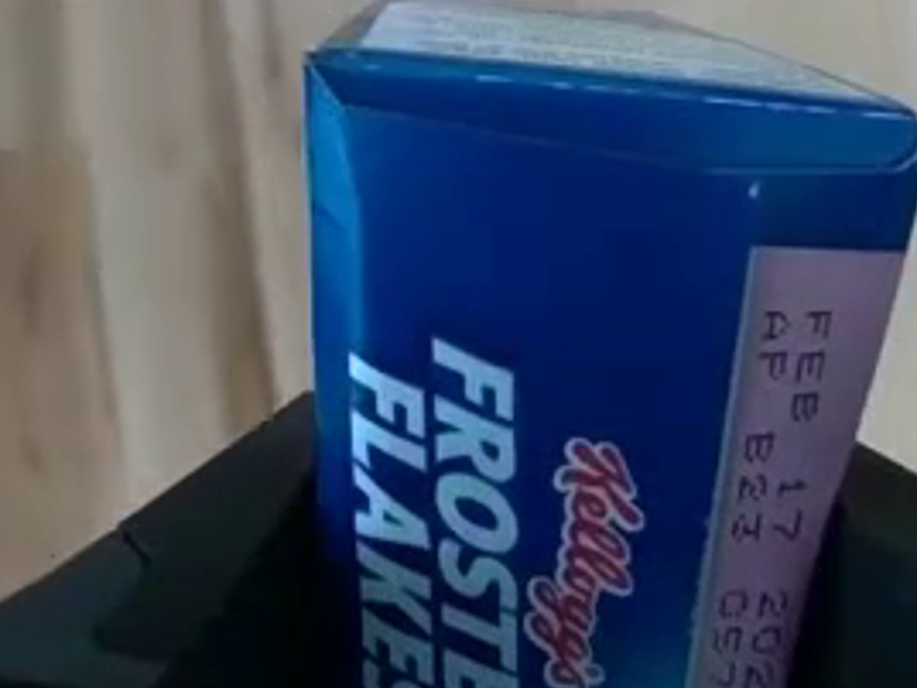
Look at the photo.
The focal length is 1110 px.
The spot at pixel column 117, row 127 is 0 cm above the table.
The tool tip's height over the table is 19 cm.
